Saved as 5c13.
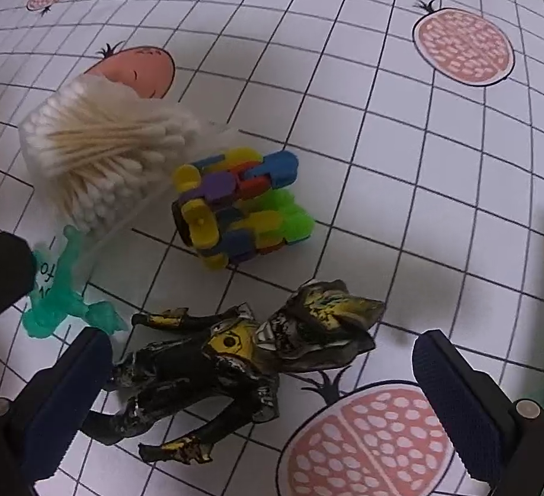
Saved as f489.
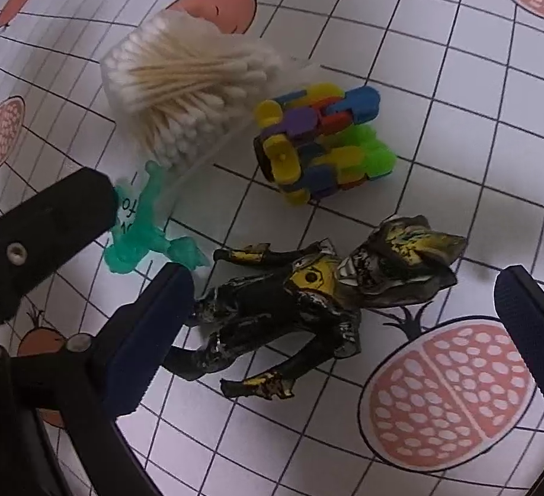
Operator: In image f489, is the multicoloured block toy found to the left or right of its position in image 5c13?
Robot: Right.
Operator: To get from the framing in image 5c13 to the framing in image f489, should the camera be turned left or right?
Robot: Left.
